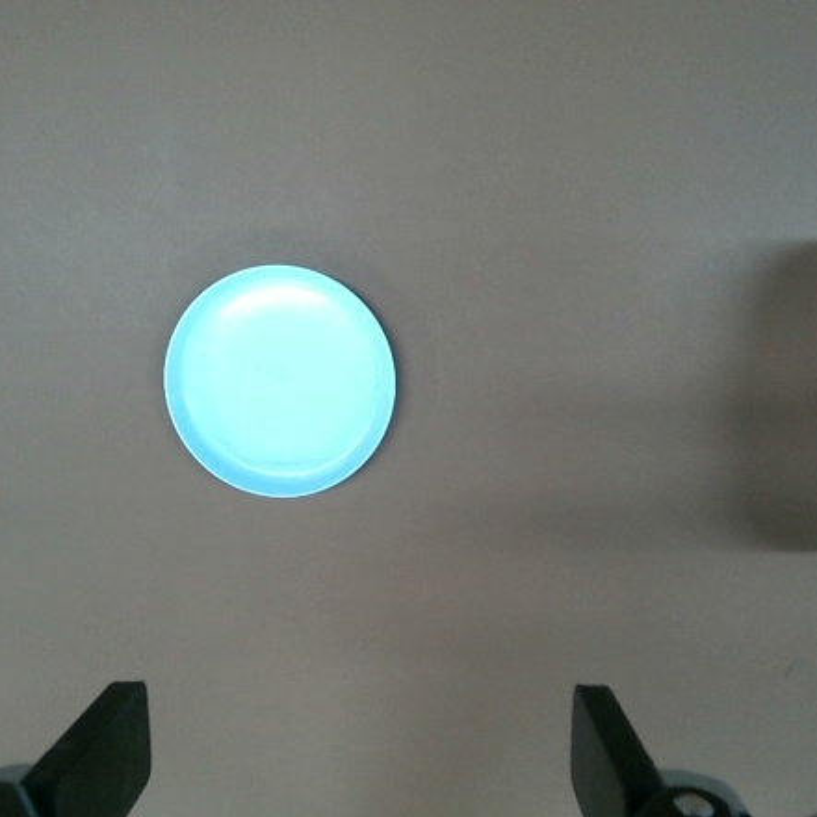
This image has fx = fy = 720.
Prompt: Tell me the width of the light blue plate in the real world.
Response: approximately 7.3 inches

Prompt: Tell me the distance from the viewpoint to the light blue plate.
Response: approximately 23.1 inches

